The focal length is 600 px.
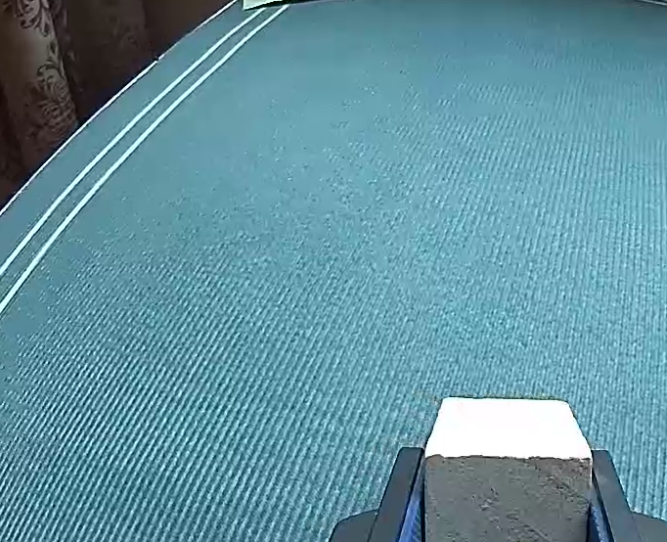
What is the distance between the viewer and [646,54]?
280 millimetres

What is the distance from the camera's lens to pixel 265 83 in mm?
285

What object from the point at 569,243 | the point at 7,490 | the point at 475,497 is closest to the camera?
the point at 475,497

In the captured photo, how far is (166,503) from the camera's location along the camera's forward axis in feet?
0.453

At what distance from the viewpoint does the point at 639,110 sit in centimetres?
23.9

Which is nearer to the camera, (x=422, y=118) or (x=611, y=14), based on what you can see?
(x=422, y=118)

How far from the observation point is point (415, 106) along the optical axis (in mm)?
253

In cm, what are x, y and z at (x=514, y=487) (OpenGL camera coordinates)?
(3.0, -3.8, -9.6)

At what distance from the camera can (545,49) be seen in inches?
11.33

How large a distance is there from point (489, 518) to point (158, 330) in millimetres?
118

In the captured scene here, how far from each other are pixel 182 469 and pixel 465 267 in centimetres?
10.1

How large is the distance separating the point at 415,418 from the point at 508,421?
3.5 cm

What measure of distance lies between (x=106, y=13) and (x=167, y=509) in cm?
56.3

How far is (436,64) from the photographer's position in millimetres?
282

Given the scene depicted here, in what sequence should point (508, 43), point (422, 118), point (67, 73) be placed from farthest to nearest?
point (67, 73), point (508, 43), point (422, 118)

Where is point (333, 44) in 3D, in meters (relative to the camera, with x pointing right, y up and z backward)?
(-0.005, 0.121, -0.310)

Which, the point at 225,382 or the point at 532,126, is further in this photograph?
the point at 532,126

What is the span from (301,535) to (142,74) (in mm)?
275

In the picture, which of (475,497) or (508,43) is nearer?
(475,497)

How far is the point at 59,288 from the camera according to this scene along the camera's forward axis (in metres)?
0.201

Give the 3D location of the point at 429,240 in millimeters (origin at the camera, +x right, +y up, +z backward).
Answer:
(31, 10, -191)

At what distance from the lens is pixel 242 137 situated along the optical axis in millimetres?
252

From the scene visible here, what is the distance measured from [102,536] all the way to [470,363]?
107mm
